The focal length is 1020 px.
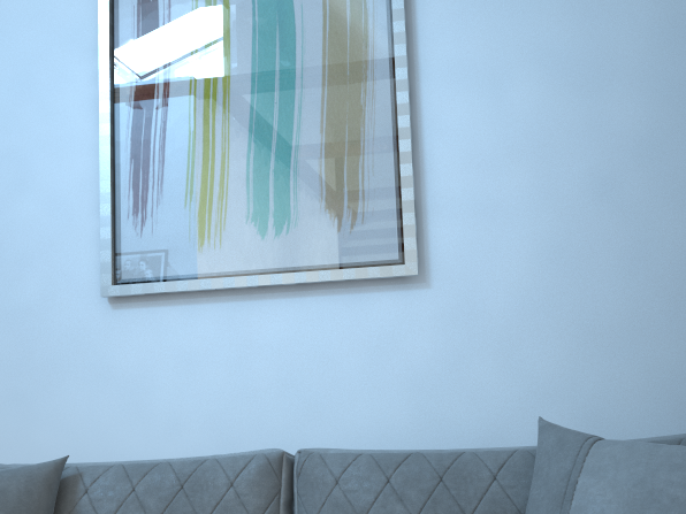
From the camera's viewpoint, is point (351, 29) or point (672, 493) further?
point (351, 29)

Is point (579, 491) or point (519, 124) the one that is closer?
point (579, 491)

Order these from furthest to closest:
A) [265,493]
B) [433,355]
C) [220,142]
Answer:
1. [220,142]
2. [433,355]
3. [265,493]

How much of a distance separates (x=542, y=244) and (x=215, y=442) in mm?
1106

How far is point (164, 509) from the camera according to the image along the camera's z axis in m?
2.30

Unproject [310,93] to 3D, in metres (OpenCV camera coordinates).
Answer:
(-0.10, -0.49, 3.05)

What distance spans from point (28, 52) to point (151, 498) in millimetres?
1661

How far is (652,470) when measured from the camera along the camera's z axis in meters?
1.89

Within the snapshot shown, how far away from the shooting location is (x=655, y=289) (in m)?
2.80

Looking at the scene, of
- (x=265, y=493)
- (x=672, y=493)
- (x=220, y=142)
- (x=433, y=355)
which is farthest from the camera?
(x=220, y=142)

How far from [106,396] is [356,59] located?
4.12 ft

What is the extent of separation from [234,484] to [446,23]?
1.51 meters

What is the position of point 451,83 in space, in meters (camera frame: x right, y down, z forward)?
(0.32, -0.51, 3.00)

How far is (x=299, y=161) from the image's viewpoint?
9.93 feet

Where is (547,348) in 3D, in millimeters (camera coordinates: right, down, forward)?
(569, 256, 2832)

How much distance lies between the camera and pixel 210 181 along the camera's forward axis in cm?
307

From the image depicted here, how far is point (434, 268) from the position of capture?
2.93 m

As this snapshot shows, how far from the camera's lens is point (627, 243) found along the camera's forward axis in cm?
283

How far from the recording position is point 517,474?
219 cm

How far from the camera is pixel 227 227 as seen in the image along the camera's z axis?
3.04 m

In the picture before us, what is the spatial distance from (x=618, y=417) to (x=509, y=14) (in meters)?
1.20

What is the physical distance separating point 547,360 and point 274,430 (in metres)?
0.81

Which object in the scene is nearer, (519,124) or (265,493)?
(265,493)
